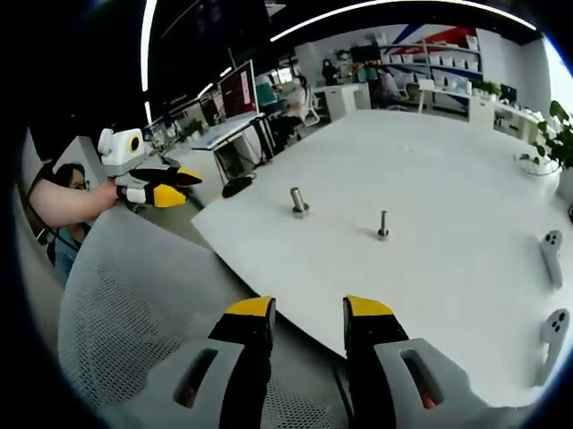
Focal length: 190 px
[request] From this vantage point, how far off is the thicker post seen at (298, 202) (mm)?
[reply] I'd estimate 398 mm.
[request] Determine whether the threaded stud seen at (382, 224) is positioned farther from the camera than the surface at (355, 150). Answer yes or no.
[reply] No
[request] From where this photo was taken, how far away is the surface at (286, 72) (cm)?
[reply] About 403.5 cm from the camera.
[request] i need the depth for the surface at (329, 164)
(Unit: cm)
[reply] About 56.0 cm from the camera.
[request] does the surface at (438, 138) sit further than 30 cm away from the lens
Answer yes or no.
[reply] Yes
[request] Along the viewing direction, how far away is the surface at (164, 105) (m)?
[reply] 3.465 m from the camera.
